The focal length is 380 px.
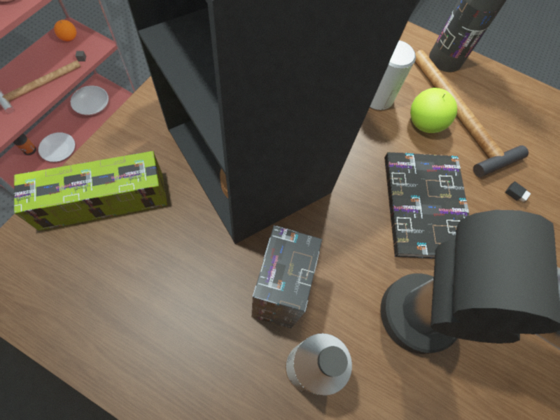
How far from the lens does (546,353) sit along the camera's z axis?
0.61 m

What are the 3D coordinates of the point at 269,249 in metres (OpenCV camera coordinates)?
(-0.014, 0.049, 0.479)

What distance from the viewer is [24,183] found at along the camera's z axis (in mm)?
581

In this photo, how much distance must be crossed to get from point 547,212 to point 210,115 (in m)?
0.64

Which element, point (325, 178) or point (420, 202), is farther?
point (420, 202)

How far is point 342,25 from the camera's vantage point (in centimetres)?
31.9

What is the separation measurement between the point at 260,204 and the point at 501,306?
323 mm

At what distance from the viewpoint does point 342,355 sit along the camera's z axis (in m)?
0.40

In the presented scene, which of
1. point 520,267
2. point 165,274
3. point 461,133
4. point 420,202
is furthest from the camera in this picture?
point 461,133

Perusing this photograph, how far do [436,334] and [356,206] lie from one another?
245mm

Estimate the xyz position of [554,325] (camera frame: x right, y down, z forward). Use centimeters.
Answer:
(24.8, 10.5, 34.9)

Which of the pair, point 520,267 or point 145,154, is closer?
point 520,267

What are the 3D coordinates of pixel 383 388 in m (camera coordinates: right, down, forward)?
(0.153, 0.264, 0.570)

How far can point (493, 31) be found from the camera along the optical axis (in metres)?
2.19

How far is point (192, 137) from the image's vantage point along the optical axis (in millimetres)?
713

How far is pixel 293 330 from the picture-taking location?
1.948 feet

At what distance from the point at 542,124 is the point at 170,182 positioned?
76.0cm

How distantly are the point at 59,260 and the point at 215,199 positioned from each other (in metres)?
0.26

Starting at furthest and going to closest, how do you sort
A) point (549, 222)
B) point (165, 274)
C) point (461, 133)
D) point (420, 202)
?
point (461, 133) > point (420, 202) > point (165, 274) > point (549, 222)

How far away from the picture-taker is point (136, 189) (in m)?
0.59

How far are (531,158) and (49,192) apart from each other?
0.87 metres

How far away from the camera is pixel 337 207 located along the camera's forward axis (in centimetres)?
68.6

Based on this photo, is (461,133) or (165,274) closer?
(165,274)
